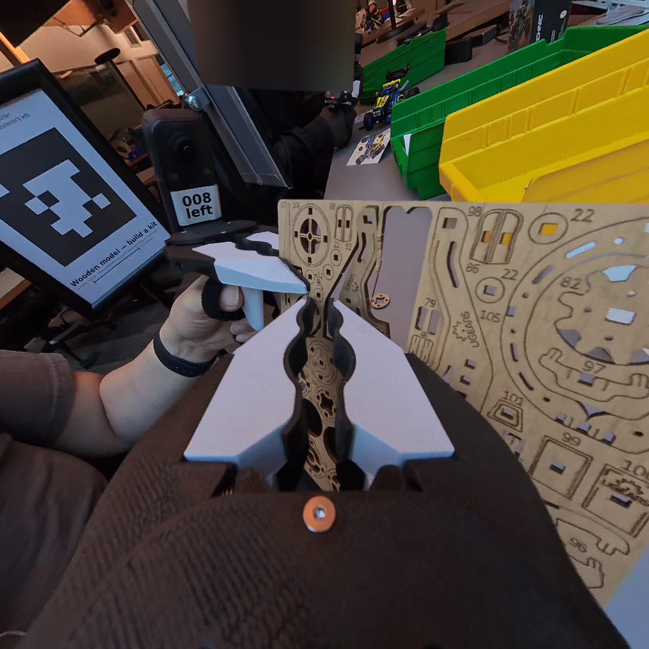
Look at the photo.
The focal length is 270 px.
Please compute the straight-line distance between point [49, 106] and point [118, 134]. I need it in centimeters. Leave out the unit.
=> 536
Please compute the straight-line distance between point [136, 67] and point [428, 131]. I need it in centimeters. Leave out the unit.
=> 731
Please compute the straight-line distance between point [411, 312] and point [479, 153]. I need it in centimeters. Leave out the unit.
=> 24
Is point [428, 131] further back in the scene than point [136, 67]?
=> No
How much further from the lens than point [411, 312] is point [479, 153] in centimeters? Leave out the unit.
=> 6
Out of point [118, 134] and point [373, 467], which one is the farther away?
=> point [118, 134]
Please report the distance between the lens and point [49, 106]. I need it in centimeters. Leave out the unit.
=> 40
